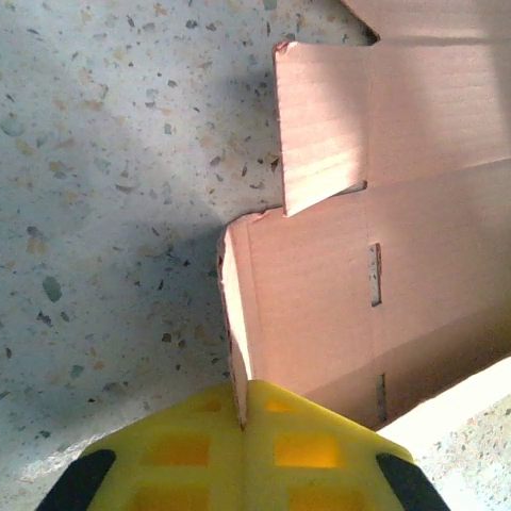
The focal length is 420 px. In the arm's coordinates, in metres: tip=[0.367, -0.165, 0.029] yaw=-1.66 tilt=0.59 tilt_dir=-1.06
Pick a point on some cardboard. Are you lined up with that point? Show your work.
Cardboard: at (457, 132)
Spot straight below the gripper: (209, 374)
Gap right in the image: about 0.087 m
Gap up in the image: about 0.067 m
Image right, in the arm's axes = (cos(yaw), sin(yaw)) = (cos(-1.66), sin(-1.66)) = (-0.089, -0.996)
Image up, in the arm's axes = (-sin(yaw), cos(yaw)) = (0.996, -0.089)
Move = gap right * image right + gap up * image up = 0.087 * (-0.089, -0.996) + 0.067 * (0.996, -0.089) = (0.059, -0.093) m
Target = tip + move = (0.367, -0.165) + (0.059, -0.093) = (0.426, -0.258) m
Distance to move = sqrt(0.059^2 + (-0.093)^2) = 0.110 m
Lined up (within 0.02 m)? 0.110 >= 0.02, so no
